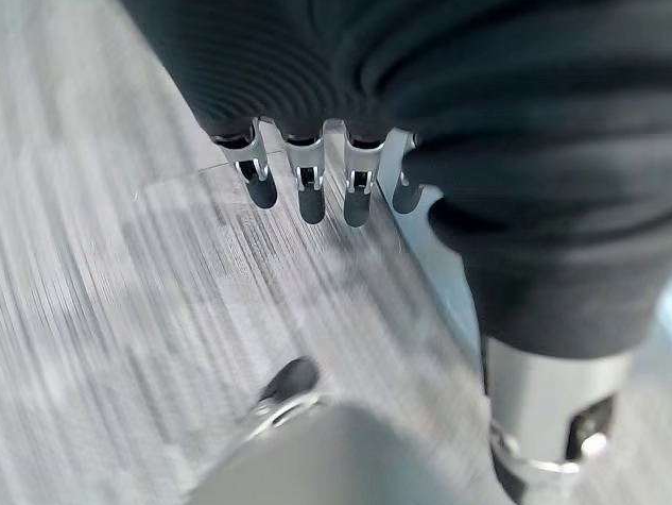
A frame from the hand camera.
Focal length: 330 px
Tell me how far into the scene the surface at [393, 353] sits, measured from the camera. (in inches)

Roughly 23.8 inches from the viewpoint.

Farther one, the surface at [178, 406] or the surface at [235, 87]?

That would be the surface at [178, 406].

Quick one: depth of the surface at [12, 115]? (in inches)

Its depth is about 22.5 inches.

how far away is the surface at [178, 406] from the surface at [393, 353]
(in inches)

I'd say 14.5 inches.

